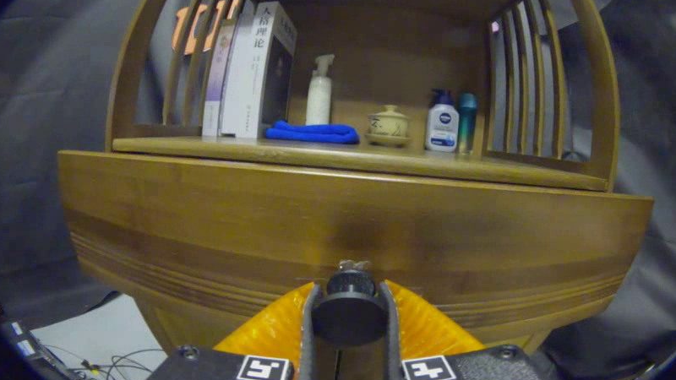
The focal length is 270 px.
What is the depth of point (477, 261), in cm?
15.1
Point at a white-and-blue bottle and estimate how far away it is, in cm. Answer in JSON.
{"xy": [442, 121], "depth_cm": 50.2}
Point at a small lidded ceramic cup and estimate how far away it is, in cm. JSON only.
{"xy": [389, 126], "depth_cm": 46.2}
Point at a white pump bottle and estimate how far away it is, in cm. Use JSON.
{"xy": [318, 91], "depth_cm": 48.8}
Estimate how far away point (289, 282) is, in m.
0.15
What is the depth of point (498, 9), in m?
0.40
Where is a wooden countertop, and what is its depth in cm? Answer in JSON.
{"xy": [508, 167], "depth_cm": 19.9}
